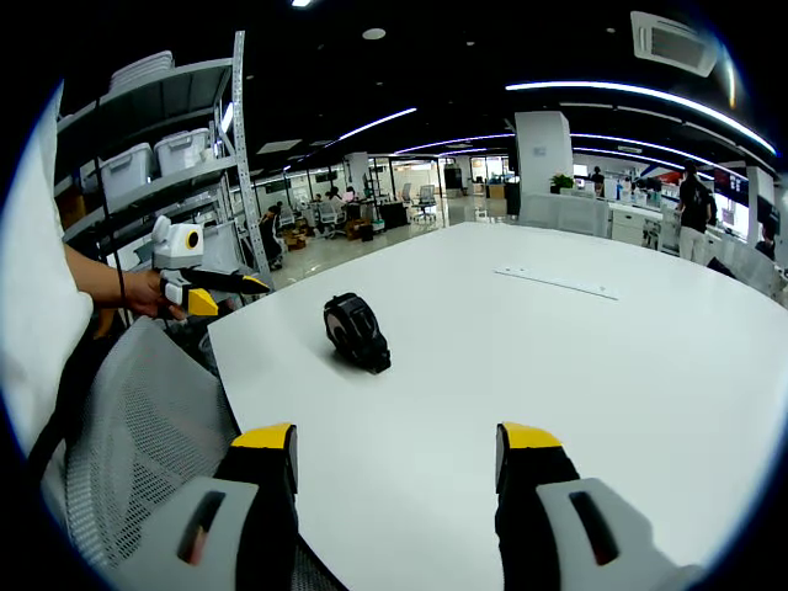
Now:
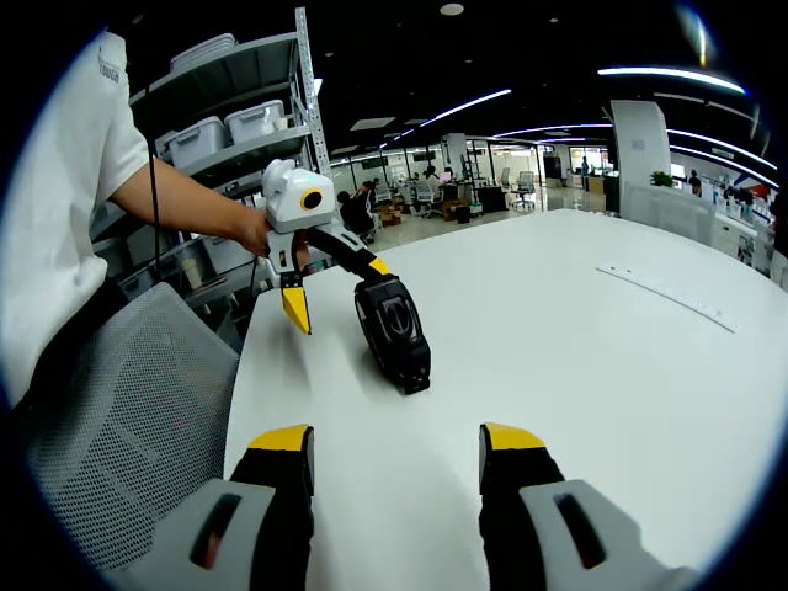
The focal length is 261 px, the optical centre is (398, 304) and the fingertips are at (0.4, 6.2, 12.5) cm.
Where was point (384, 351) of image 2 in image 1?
[356, 346]
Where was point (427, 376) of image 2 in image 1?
[388, 358]
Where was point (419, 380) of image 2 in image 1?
[384, 362]
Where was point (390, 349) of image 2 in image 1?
[361, 343]
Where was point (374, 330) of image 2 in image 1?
[348, 332]
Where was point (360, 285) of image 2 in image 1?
[331, 302]
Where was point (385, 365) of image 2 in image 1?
[358, 355]
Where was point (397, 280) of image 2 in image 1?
[356, 296]
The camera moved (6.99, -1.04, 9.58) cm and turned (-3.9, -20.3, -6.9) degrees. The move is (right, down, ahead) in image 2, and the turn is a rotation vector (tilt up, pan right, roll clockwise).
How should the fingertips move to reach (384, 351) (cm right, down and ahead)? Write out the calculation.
Same point in image 1: (356, 346)
Lens distortion: small
Corrected for the turn = (356, 346) rotated by (3.9, 20.3, 6.9) degrees = (446, 328)
Parallax in x = 446 - 384 = 62 px
Pixels from centre = 446 - 398 = 48 px
Depth = (focal length · move right - pixels from centre · move ahead) / parallax = (261 · 6.99 - 48 · 9.58) / 62 = (1824.39 - 459.84) / 62 = 1364.55 / 62 = 22.0 cm
Right of the camera = (x - centre x) · depth / focal length = (384 - 398) · 22.0 / 261 = -1.2 cm
Down from the camera = (y - centre y) · depth / focal length = (351 - 304) · 22.0 / 261 = 4.0 cm
Offset = (right, down, depth) - fingertips = (-1.2, 4.0, 22.0) - (0.4, 6.2, 12.5) = (-1.6, -2.2, 9.5) cm
Would closing now pinch that exact spot? no
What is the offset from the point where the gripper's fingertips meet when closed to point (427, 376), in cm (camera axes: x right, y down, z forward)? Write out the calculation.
Same point in image 1: (388, 358)
Lens distortion: small
Corrected for the turn = (388, 358) rotated by (3.9, 20.3, 6.9) degrees = (477, 346)
Parallax in x = 477 - 427 = 50 px
Pixels from centre = 477 - 398 = 79 px
Depth = (focal length · move right - pixels from centre · move ahead) / parallax = (261 · 6.99 - 79 · 9.58) / 50 = (1824.39 - 756.82) / 50 = 1067.57 / 50 = 21.4 cm
Right of the camera ≈ 2.5 cm
Down from the camera ≈ 6.1 cm
Offset = (right, down, depth) - fingertips = (2.5, 6.1, 21.4) - (0.4, 6.2, 12.5) = (2.1, -0.1, 8.9) cm
Would closing now pinch that exact spot? no
